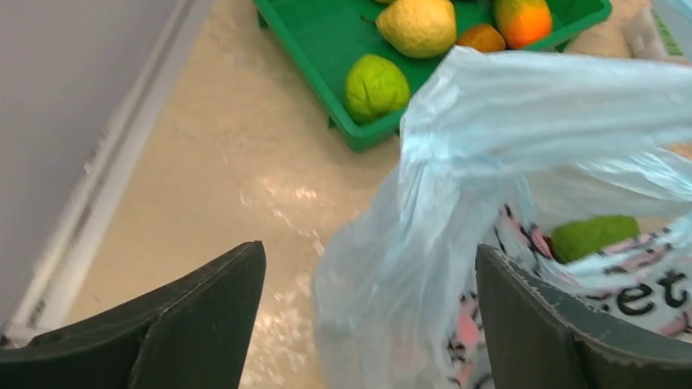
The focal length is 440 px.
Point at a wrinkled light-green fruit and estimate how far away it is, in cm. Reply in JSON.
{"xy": [375, 87], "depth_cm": 41.6}
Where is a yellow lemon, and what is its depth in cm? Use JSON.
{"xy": [417, 23], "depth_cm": 45.8}
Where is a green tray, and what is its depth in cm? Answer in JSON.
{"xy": [310, 13], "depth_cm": 51.8}
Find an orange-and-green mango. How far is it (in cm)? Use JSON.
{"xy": [520, 9], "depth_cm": 50.5}
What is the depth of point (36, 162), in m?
0.38
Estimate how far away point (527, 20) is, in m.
0.50
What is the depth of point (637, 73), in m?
0.19
